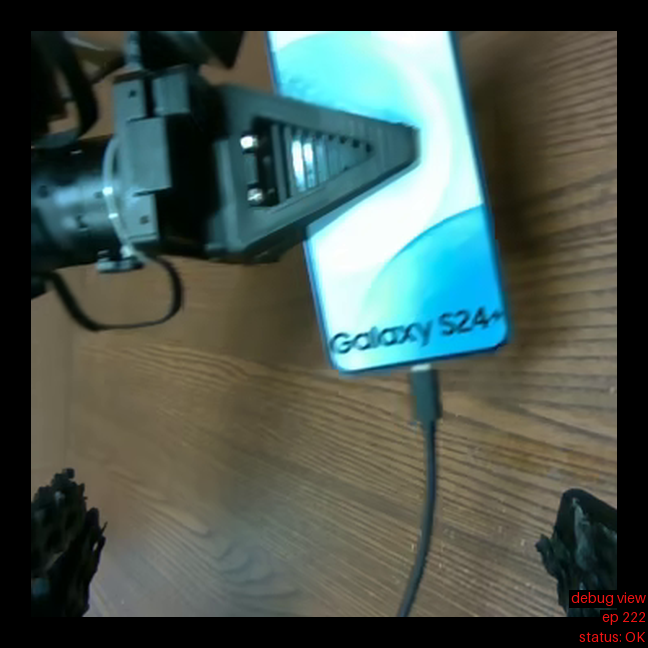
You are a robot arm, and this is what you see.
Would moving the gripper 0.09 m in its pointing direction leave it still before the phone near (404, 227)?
yes
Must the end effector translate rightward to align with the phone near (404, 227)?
yes
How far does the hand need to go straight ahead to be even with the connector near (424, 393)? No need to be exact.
about 0.11 m
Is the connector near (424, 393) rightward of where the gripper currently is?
yes
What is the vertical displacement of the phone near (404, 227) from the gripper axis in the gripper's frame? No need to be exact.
up: 0.02 m
